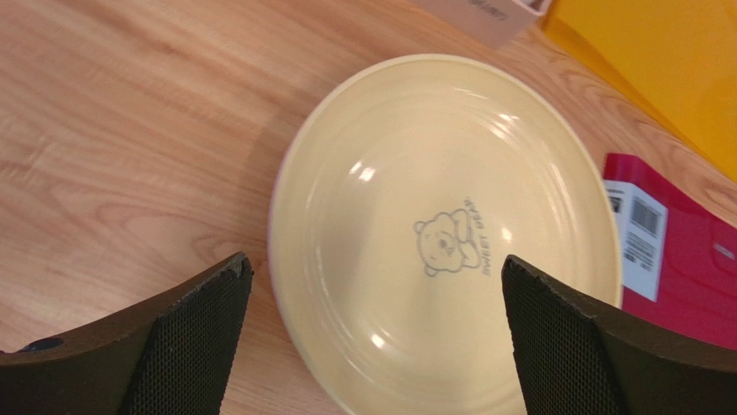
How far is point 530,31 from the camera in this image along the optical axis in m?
0.303

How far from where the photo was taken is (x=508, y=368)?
238mm

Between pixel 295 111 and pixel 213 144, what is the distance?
4.6 centimetres

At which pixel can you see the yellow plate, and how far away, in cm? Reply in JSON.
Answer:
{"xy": [426, 165], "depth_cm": 24.3}

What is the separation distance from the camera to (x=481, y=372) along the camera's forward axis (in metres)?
0.232

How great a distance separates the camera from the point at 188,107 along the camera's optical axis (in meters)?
0.215

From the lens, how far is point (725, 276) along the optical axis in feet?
1.081

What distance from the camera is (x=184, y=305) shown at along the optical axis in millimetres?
98

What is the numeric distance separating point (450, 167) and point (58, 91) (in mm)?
194

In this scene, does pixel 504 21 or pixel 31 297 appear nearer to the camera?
pixel 31 297

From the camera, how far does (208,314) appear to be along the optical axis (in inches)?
4.41

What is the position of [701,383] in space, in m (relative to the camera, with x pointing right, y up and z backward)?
(0.044, -0.023, -0.056)

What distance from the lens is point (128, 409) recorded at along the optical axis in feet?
0.251

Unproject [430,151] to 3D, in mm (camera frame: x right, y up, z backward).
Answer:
(35, 32, -244)

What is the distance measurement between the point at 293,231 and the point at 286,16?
12.2cm

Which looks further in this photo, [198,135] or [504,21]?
[504,21]

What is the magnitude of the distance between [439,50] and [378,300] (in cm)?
16.0

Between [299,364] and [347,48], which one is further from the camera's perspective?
[347,48]
